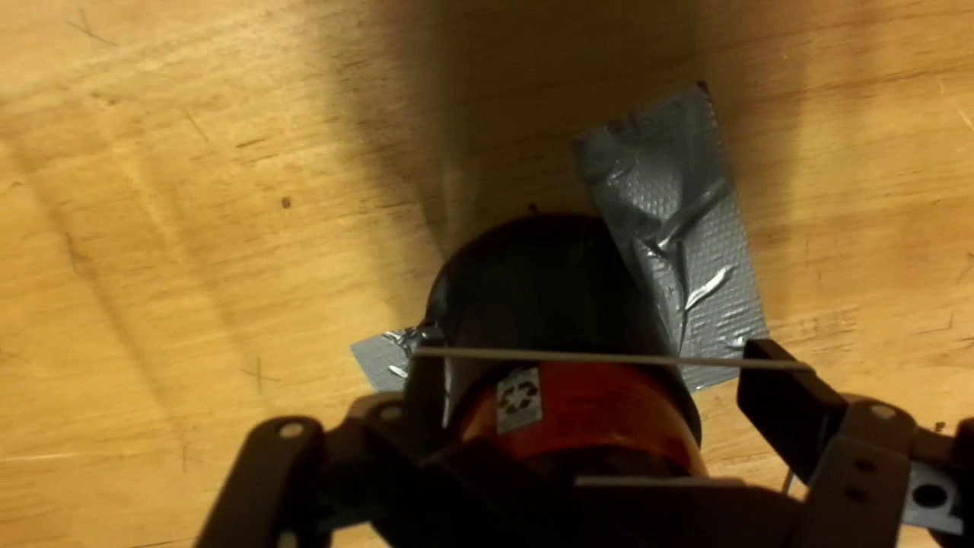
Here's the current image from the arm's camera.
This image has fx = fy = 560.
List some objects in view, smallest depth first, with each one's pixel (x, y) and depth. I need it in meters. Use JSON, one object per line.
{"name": "black cylindrical container", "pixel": [550, 282], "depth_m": 0.184}
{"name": "gray duct tape strip", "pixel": [660, 180], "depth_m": 0.203}

